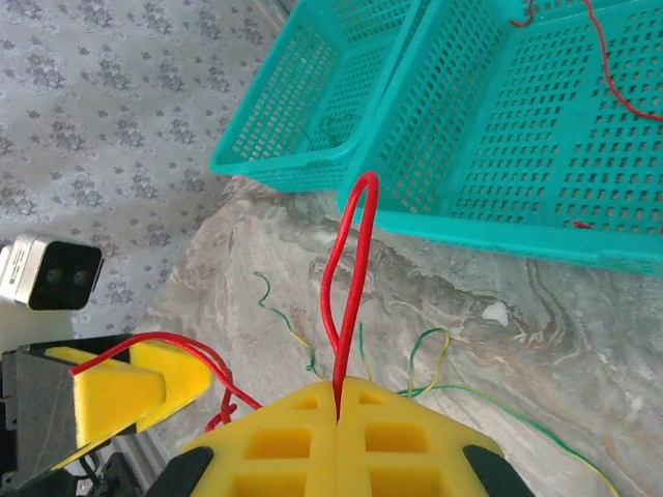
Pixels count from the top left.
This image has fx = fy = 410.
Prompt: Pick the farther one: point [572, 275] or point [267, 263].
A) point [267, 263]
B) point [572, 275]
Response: A)

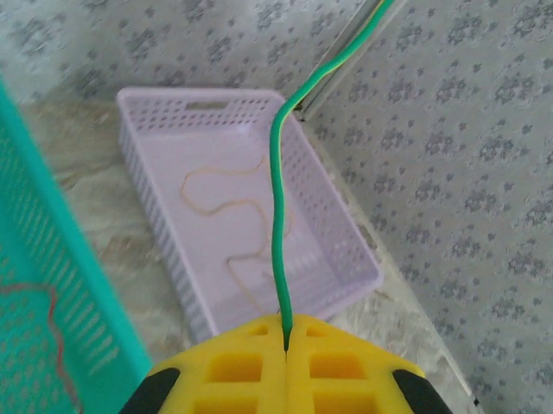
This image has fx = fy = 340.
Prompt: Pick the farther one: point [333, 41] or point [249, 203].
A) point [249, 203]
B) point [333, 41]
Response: B)

